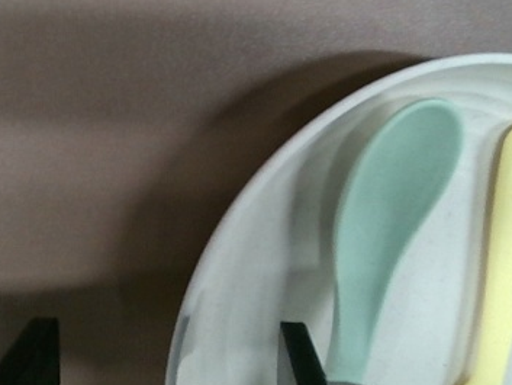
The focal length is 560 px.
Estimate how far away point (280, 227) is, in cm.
17.7
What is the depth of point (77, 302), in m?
0.17
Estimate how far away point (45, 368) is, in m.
0.14
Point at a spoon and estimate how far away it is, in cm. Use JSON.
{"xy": [403, 170], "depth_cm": 17.0}
